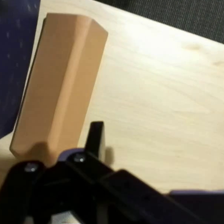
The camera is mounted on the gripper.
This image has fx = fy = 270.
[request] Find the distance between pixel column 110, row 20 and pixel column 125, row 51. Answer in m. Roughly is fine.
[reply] Just about 0.04 m.
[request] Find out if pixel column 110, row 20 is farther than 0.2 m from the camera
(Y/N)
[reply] Y
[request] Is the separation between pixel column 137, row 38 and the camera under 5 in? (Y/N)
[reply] N
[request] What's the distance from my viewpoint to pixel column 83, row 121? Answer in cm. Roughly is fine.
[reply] Around 33 cm.
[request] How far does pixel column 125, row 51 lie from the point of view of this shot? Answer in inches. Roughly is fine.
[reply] 13 in or so.
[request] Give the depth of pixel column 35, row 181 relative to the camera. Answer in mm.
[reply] About 102 mm from the camera.
